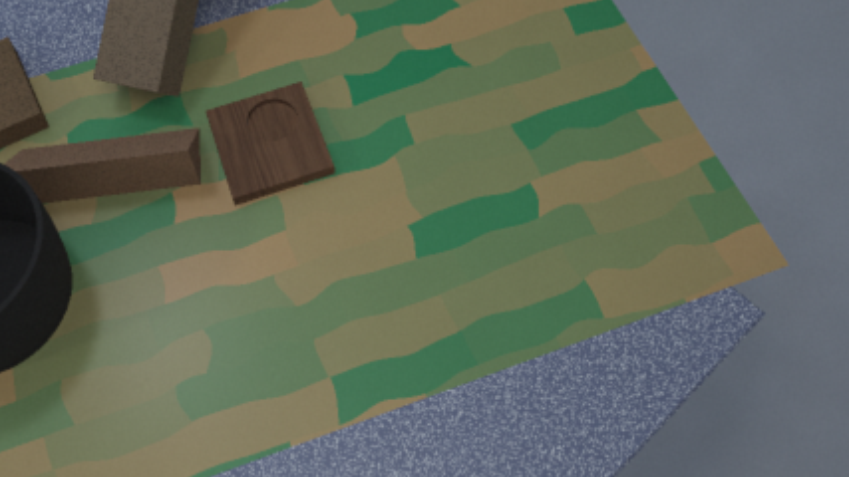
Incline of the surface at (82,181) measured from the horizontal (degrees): 90 degrees
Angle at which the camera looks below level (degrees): 64 degrees
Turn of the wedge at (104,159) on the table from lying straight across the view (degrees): 9 degrees
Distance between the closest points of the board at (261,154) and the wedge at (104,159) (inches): 0.3 inches
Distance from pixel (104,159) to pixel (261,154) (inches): 4.4 inches
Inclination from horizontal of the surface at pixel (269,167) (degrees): 0 degrees
